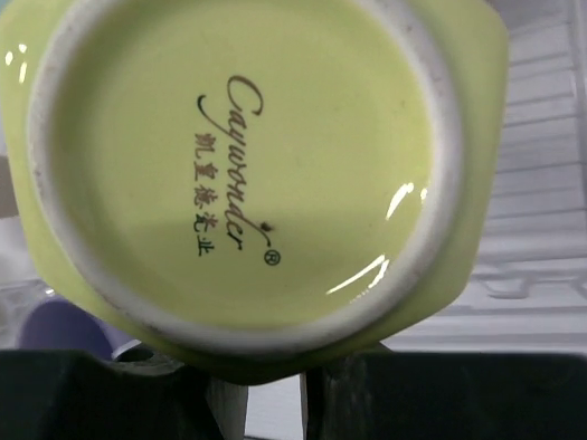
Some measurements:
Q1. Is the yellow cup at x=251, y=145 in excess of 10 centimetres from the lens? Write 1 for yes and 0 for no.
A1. 0

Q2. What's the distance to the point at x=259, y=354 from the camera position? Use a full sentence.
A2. The point at x=259, y=354 sits 7.1 centimetres from the camera.

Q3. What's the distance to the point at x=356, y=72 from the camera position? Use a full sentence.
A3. The estimated depth of the point at x=356, y=72 from the camera is 6.7 centimetres.

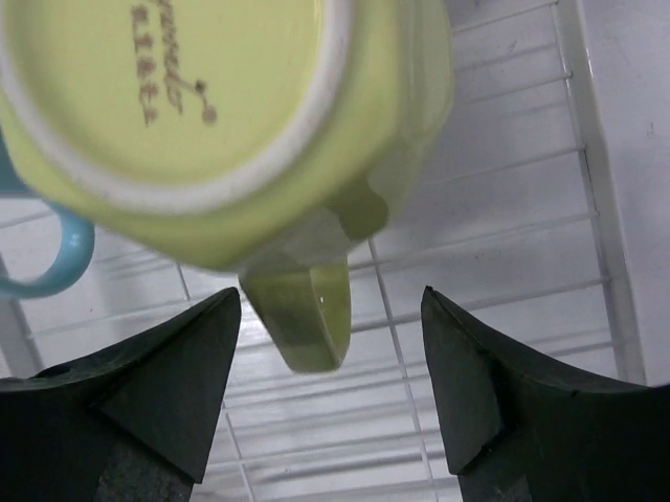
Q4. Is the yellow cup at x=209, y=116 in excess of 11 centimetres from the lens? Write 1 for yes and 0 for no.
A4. 0

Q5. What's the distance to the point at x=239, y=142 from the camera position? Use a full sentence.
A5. The point at x=239, y=142 sits 5.2 centimetres from the camera.

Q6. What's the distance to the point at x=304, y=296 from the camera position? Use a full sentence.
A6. The estimated depth of the point at x=304, y=296 from the camera is 9.4 centimetres.

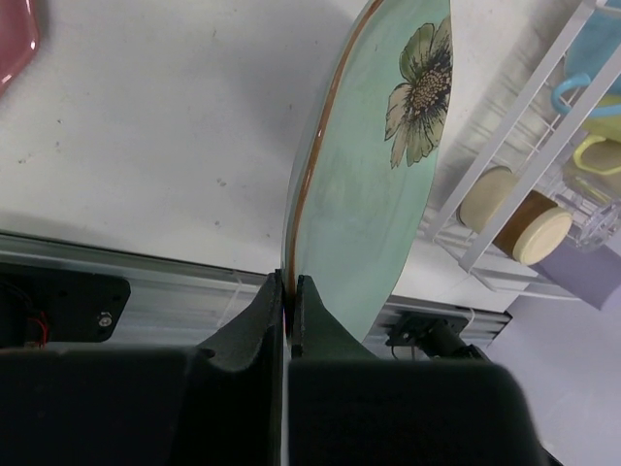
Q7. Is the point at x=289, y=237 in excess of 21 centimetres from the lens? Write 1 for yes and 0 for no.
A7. 0

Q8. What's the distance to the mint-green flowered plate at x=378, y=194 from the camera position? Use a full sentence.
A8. The mint-green flowered plate at x=378, y=194 sits 22.1 centimetres from the camera.

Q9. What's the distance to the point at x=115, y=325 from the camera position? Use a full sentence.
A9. The estimated depth of the point at x=115, y=325 from the camera is 35.0 centimetres.

